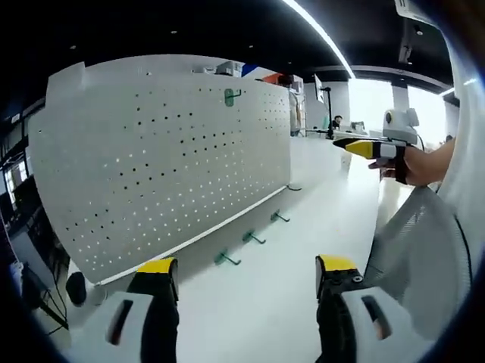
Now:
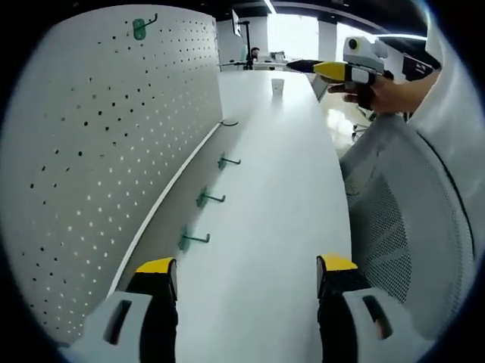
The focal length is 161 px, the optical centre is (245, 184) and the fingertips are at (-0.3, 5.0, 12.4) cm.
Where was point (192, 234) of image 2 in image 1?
[228, 255]
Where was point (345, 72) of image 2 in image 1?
[373, 150]
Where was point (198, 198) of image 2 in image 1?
[245, 235]
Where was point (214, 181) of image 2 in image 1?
[262, 228]
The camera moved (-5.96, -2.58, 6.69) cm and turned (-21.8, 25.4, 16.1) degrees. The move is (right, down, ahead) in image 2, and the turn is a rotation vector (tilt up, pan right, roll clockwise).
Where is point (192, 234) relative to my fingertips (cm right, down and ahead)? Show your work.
Match in image 1: (228, 255)
Lens distortion: too large to triangulate
Depth ≈ 23.9 cm
Right of the camera ≈ -8.5 cm
Down from the camera ≈ 8.0 cm
From the fingertips = (right, down, depth) - fingertips = (-8.5, 8.0, 23.9) - (-0.3, 5.0, 12.4) = (-8.2, 3.0, 11.5) cm
Between the fingers? no
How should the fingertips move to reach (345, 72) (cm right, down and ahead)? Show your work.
Match in image 1: (373, 150)
Lens distortion: significant, but it mostly cancels in the depth
Corrected for the turn = (373, 150) rotated by (21.8, -25.4, -16.1) degrees = (274, 66)
Shift in x = 274 - 345 = -71 px
Pixels from centre = 274 - 245 = 29 px
Depth = (focal length * move right - pixels from centre * move ahead) / shift = (161 * (-5.96) - 29 * 6.69) / (-71) = (-959.56 - 194.01) / (-71) = -1153.57 / (-71) = 16.2 cm
Right of the camera ≈ 15.1 cm
Down from the camera ≈ -16.9 cm
From the fingertips = (right, down, depth) - fingertips = (15.1, -16.9, 16.2) - (-0.3, 5.0, 12.4) = (15.4, -21.9, 3.8) cm
Between the fingers? no
